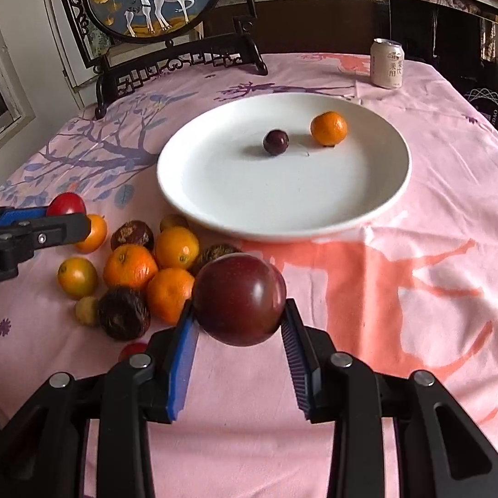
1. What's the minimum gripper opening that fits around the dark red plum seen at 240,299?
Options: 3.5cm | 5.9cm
3.5cm
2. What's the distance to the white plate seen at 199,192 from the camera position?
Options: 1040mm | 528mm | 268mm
268mm
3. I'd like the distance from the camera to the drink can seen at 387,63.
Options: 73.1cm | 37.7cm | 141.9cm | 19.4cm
37.7cm
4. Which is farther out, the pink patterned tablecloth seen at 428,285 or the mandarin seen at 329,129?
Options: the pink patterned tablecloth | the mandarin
the mandarin
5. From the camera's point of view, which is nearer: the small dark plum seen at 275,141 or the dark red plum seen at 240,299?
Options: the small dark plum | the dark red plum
the dark red plum
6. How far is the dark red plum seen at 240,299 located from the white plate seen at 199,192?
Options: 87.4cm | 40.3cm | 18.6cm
18.6cm
